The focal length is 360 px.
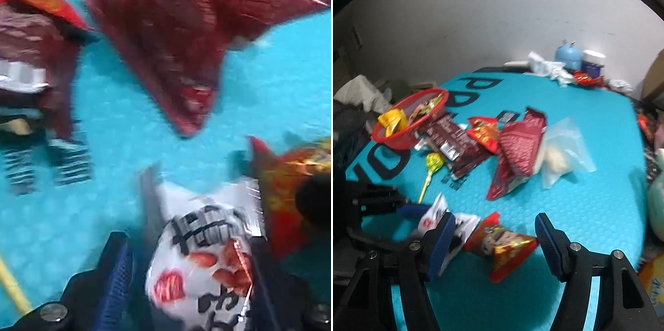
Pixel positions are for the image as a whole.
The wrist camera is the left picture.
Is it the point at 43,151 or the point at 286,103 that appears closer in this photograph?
the point at 43,151

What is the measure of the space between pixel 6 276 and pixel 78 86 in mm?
87

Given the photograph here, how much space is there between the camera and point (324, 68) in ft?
0.62

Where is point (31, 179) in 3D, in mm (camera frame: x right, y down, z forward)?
(-52, 6, 134)

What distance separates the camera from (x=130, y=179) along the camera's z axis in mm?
142

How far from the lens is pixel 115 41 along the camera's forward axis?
0.563ft

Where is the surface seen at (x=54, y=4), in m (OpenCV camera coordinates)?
(-0.051, -0.073, 0.148)

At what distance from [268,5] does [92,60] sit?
3.37 inches

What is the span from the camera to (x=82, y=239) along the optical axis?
12.8 cm

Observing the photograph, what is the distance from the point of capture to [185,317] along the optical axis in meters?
0.09

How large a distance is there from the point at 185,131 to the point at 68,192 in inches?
2.19

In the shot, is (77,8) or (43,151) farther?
(77,8)

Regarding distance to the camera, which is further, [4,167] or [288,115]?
[288,115]

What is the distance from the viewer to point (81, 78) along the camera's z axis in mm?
159

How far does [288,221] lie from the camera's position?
123 mm

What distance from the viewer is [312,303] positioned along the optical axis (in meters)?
0.08

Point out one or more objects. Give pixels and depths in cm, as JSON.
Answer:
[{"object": "big dark red bag", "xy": [210, 0], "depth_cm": 12.7}, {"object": "small white snack packet", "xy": [204, 284], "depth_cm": 9.5}]

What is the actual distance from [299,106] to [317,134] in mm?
17
